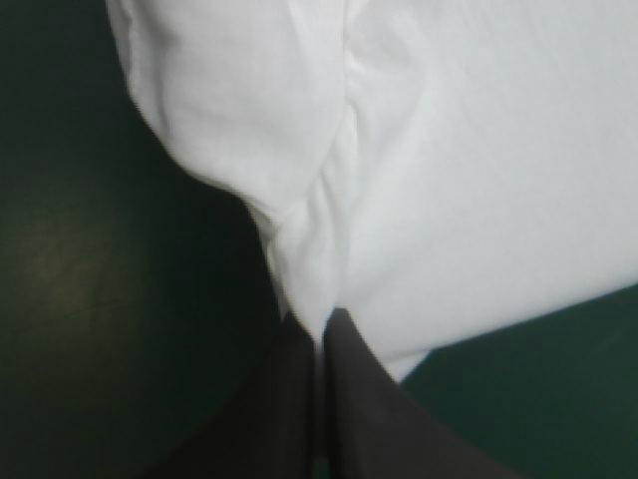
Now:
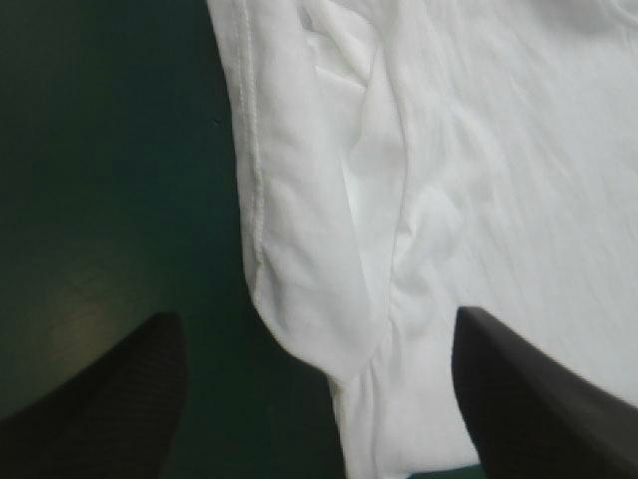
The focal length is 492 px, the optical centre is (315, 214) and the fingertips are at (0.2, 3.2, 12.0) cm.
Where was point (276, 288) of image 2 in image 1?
[158, 53]
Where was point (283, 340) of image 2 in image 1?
[171, 146]
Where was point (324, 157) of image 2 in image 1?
out of view
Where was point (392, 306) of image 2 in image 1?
[351, 84]
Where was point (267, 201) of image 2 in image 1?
out of view
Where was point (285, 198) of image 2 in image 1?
out of view
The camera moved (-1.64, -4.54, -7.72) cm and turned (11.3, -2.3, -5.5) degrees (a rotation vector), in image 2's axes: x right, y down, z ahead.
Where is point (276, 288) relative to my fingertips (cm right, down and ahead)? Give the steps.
In image 1: (158, 53)
Lens distortion: small
Without the rotation = (158, 53) rotated by (-11.3, 2.3, 5.5) degrees = (197, 144)
Parallax in y = 144 - 288 = -144 px
Pixels from centre = 144 - 214 = -70 px
Depth = (focal length * move down - pixels from centre * move ahead) / parallax = (492 * (-4.54) - (-70) * (-7.72)) / (-144) = (-2233.68 - 540.4) / (-144) = -2774.08 / (-144) = 19.3 cm
Right of the camera = (x - centre x) * depth / focal length = (276 - 315) * 19.3 / 492 = -1.5 cm
Down from the camera = (y - centre y) * depth / focal length = (288 - 214) * 19.3 / 492 = 2.9 cm
Offset = (right, down, depth) - fingertips = (-1.5, 2.9, 19.3) - (0.2, 3.2, 12.0) = (-1.7, -0.3, 7.3) cm
Would closing now pinch that exact spot? no
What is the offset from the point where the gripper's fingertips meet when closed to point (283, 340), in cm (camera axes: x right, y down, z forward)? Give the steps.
In image 1: (171, 146)
Lens distortion: small
Without the rotation = (171, 146) rotated by (-11.3, 2.3, 5.5) degrees = (196, 231)
Parallax in y = 231 - 340 = -109 px
Pixels from centre = 231 - 214 = 17 px
Depth = (focal length * move down - pixels from centre * move ahead) / parallax = (492 * (-4.54) - 17 * (-7.72)) / (-109) = (-2233.68 - (-131.24)) / (-109) = -2102.44 / (-109) = 19.3 cm
Right of the camera = (x - centre x) * depth / focal length = (283 - 315) * 19.3 / 492 = -1.3 cm
Down from the camera = (y - centre y) * depth / focal length = (340 - 214) * 19.3 / 492 = 4.9 cm
Offset = (right, down, depth) - fingertips = (-1.3, 4.9, 19.3) - (0.2, 3.2, 12.0) = (-1.5, 1.7, 7.3) cm
Would closing now pinch that exact spot? no
